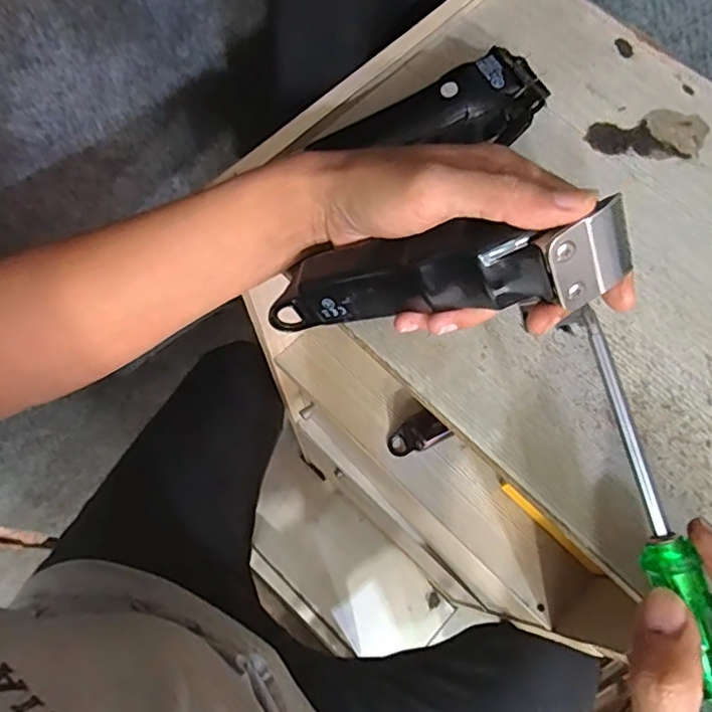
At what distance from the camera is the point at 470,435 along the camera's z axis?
32.1cm

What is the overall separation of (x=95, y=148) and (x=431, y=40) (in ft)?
1.011

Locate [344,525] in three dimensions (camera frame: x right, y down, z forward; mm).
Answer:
(-23, 335, 1165)

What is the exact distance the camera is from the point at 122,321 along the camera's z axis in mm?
337

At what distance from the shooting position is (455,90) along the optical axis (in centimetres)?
34.9

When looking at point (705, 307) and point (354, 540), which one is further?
point (354, 540)

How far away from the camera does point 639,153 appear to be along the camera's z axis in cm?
38.4

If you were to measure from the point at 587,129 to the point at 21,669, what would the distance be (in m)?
0.454

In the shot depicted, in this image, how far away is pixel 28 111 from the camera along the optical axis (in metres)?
0.454

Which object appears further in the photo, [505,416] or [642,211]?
[642,211]

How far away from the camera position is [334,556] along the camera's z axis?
115.1cm

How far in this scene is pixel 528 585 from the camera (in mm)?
549

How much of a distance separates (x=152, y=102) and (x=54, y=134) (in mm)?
94

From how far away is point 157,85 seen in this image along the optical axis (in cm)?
52.7

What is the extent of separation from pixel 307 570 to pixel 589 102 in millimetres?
993

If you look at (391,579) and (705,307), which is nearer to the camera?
(705,307)

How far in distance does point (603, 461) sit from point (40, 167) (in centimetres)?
48.6

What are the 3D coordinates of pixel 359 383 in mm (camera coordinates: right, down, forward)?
(4, 29, 613)

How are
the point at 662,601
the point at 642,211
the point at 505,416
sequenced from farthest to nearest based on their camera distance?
the point at 642,211 > the point at 505,416 > the point at 662,601

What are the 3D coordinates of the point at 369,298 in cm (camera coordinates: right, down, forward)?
(0.7, -3.0, 30.5)

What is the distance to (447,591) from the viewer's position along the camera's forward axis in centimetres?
109.5

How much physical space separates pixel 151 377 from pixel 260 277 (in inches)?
22.90

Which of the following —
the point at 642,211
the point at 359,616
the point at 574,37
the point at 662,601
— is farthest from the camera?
the point at 359,616
